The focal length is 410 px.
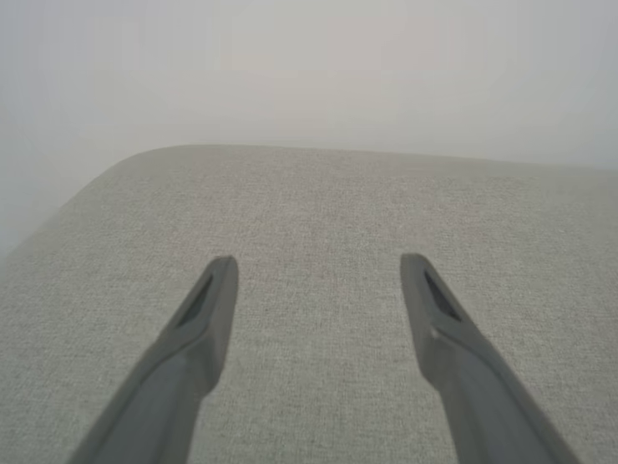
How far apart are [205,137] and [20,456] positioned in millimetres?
463

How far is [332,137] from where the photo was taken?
0.582m

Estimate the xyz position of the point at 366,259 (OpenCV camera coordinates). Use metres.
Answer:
(0.040, 0.019, 0.290)

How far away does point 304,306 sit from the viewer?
261mm

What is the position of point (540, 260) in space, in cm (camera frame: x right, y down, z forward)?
(16.0, 2.0, 27.7)

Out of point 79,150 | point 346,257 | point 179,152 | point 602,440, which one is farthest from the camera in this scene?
point 79,150

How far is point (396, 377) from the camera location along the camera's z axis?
0.221 m

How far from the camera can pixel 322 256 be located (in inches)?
11.67

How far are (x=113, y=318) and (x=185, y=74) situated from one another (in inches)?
15.25

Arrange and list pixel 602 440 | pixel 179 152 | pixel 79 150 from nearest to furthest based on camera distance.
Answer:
pixel 602 440
pixel 179 152
pixel 79 150

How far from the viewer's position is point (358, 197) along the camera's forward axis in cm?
35.9

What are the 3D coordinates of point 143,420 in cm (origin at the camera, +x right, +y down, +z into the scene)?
(-2.6, 2.9, 6.5)

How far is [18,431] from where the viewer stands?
0.205 m

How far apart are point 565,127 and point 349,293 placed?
0.494m

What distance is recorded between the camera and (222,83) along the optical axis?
54.3 centimetres

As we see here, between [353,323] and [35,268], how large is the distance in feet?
0.772

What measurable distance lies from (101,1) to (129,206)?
310 mm

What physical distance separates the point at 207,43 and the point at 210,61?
0.073 ft

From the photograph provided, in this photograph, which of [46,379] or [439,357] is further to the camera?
[46,379]

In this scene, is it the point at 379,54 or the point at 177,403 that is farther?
the point at 379,54

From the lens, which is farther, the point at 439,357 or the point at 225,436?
the point at 225,436

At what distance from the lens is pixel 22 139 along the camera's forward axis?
596 millimetres

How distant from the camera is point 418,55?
0.512m
